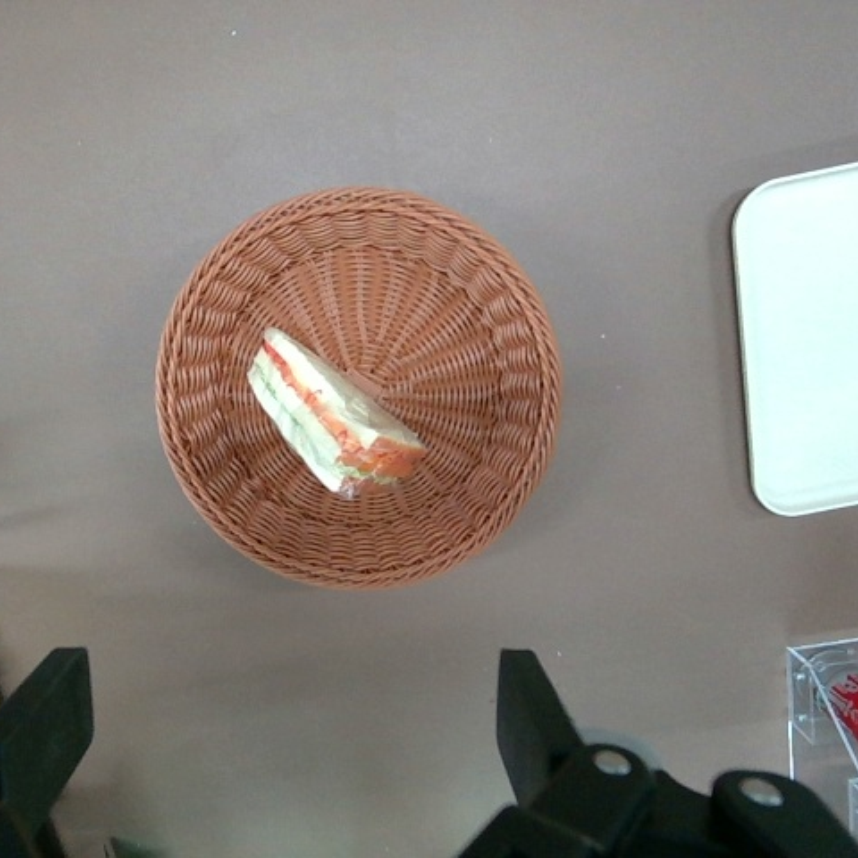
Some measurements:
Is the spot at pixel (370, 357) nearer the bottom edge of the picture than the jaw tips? No.
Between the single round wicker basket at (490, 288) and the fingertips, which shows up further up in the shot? The single round wicker basket at (490, 288) is further up in the shot.
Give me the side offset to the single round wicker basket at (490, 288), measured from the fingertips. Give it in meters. Around 0.115 meters to the right.
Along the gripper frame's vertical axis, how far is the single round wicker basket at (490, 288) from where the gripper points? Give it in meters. Move 0.102 meters up.
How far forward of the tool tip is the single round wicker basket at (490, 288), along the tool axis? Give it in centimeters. 35.8 centimeters from the fingertips.
